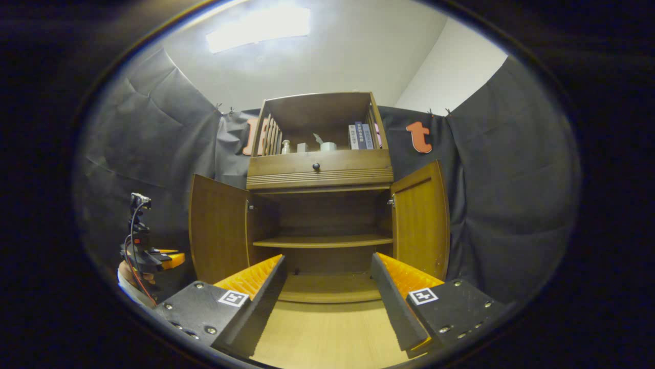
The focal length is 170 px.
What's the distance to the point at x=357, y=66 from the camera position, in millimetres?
1300 mm.
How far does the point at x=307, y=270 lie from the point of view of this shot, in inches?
28.9 in.
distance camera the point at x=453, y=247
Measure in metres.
0.665 m.
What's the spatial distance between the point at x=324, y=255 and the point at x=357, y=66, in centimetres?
198.5 cm.
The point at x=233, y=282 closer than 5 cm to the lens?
Nope.
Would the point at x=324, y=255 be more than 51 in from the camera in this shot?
Nope.
